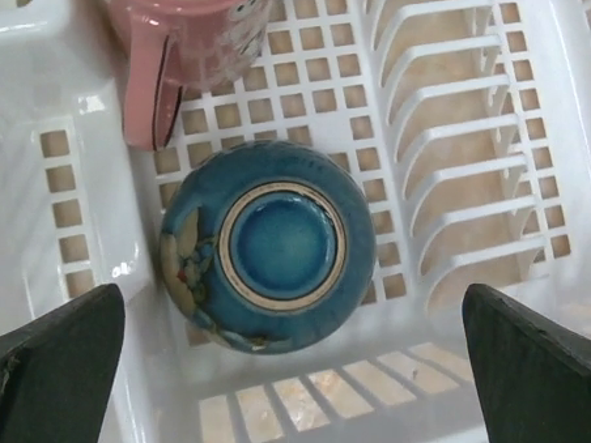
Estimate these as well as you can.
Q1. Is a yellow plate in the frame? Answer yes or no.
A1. no

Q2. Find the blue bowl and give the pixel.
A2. (272, 246)

